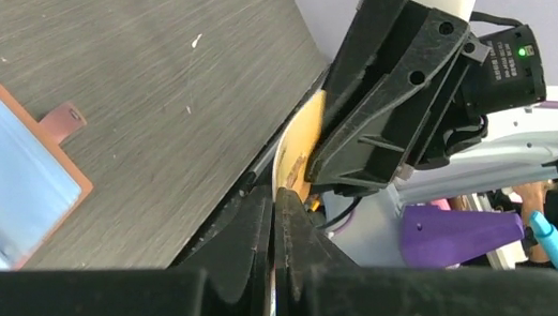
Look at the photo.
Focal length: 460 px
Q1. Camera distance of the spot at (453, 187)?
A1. approximately 30.7 in

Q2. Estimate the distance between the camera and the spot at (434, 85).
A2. approximately 9.2 in

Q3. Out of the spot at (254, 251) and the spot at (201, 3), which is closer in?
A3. the spot at (254, 251)

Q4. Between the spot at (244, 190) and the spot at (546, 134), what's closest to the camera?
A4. the spot at (546, 134)

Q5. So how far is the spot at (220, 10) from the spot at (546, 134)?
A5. approximately 15.4 in

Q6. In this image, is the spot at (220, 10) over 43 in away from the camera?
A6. no

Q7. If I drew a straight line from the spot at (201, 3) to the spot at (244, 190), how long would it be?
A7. approximately 9.0 in

